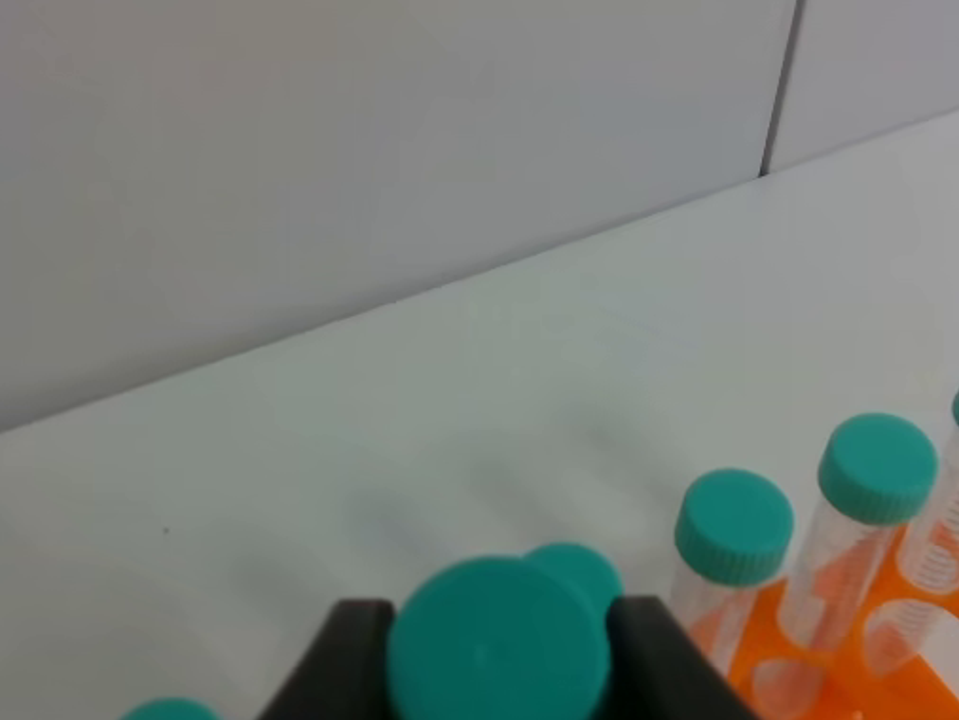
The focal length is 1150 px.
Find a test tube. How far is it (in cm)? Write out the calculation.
Location: (497, 684)
Opposite edges: (391, 702), (603, 702)
Apparent size = 603 - 391 = 212 px
Real size: about 1.8 cm
Distance = focal length * real size / apparent size = 1150 * 1.8 / 212 = 9.8 cm
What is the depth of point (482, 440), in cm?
33.5
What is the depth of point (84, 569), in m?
0.297
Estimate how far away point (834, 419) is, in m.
0.350
